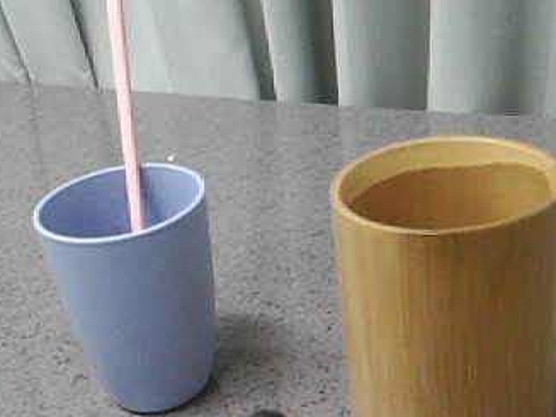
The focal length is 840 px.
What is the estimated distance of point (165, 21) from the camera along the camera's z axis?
79.9cm

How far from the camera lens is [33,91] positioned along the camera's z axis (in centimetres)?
90.2

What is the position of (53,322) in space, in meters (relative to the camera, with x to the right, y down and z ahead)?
(-0.132, 0.067, 0.486)

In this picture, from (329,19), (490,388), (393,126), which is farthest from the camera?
(329,19)

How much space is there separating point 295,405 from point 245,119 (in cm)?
39.4

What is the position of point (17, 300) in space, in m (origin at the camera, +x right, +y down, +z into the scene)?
(-0.162, 0.057, 0.512)

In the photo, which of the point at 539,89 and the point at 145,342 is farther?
the point at 539,89

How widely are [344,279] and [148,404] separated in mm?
141

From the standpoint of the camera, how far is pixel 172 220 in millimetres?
350

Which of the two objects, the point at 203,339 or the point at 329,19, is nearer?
the point at 203,339

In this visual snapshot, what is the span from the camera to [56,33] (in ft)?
2.85

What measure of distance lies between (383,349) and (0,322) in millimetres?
282

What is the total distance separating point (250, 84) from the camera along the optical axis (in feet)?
2.62

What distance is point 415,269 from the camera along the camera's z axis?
0.28 m

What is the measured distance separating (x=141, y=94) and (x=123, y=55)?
0.46m

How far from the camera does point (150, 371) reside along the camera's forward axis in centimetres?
38.2

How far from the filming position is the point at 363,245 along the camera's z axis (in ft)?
0.93

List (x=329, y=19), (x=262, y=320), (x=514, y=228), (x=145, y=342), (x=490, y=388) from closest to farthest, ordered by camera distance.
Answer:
1. (x=514, y=228)
2. (x=490, y=388)
3. (x=145, y=342)
4. (x=262, y=320)
5. (x=329, y=19)

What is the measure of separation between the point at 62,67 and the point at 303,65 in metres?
0.28

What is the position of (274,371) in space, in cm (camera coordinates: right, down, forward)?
(-0.2, 8.3, 42.0)

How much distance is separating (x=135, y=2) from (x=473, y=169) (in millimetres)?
555

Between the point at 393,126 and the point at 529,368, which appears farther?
the point at 393,126

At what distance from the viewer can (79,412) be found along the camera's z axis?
0.41 m
